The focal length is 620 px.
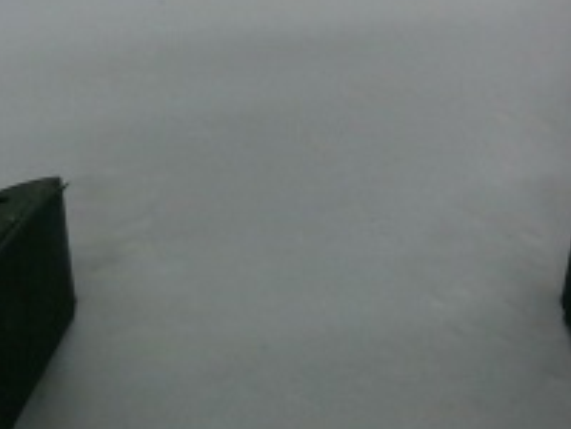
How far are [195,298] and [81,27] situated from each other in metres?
0.07

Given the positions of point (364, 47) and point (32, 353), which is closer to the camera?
point (32, 353)

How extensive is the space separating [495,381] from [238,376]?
4.0 cm

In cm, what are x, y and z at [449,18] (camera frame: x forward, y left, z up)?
(12.9, -3.5, 4.2)

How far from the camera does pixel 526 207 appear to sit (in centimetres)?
11.2

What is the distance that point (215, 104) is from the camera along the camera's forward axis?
0.12m

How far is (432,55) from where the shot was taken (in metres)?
0.12

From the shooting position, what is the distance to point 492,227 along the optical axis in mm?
110

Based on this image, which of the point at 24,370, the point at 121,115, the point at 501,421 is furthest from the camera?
the point at 121,115

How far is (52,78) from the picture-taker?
121 millimetres

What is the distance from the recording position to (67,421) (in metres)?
0.10

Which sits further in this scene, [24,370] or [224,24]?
[224,24]

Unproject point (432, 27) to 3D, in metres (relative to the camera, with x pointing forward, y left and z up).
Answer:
(0.129, -0.031, 0.040)

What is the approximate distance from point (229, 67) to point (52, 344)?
63 mm

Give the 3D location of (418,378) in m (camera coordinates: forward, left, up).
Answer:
(0.099, -0.021, -0.025)

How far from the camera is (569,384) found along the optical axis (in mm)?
99

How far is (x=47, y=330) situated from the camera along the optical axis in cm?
8.2

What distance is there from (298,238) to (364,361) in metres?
0.02

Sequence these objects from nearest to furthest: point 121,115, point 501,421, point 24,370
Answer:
point 24,370 → point 501,421 → point 121,115

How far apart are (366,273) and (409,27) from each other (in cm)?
5.5

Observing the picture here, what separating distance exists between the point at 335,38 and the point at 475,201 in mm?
44

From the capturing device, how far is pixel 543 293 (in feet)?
0.35
